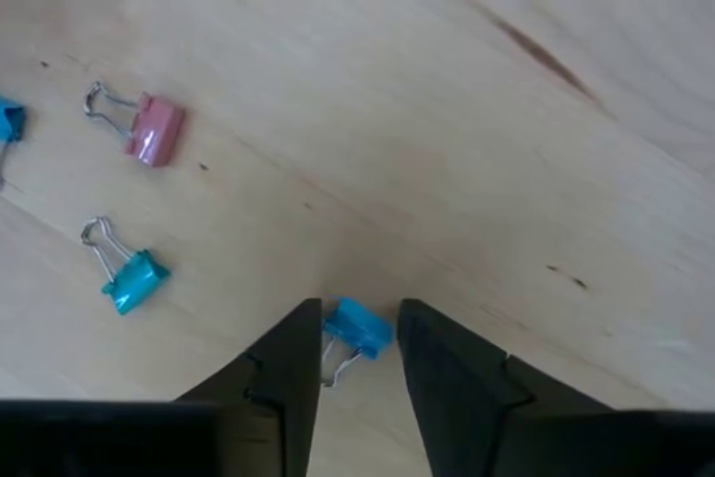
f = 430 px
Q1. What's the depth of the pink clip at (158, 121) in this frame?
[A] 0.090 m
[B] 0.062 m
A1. [A]

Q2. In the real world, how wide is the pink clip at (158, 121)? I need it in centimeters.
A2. 1.0 cm

